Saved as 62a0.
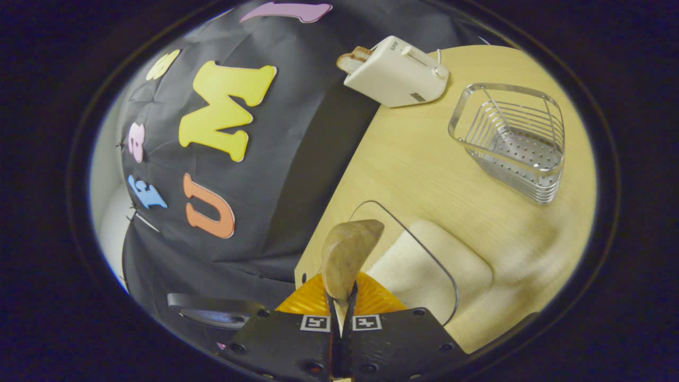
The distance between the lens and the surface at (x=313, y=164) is 0.55 m.
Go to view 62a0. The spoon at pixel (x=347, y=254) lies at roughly 0.10 m from the camera.
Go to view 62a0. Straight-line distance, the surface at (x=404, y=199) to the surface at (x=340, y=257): 0.26 m.
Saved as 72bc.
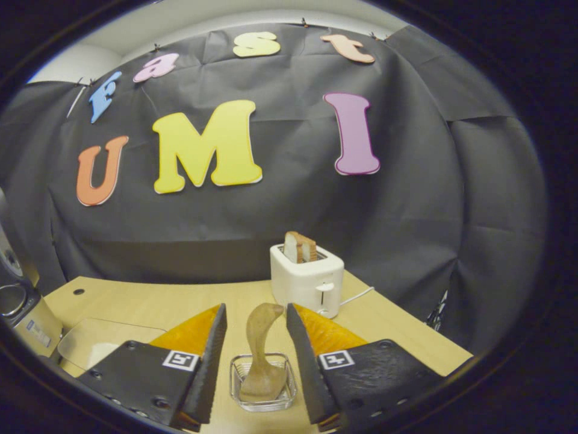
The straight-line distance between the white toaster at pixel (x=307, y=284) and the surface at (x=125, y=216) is 0.63 m.
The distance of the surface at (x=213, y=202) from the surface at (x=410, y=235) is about 0.65 m.
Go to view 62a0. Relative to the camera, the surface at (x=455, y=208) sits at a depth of 0.21 m.
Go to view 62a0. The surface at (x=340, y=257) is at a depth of 0.10 m.
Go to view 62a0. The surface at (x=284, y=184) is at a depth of 0.58 m.
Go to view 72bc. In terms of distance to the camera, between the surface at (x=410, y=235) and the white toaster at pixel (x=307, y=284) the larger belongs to the surface at (x=410, y=235).
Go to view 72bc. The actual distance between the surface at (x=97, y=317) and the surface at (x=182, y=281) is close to 0.35 m.
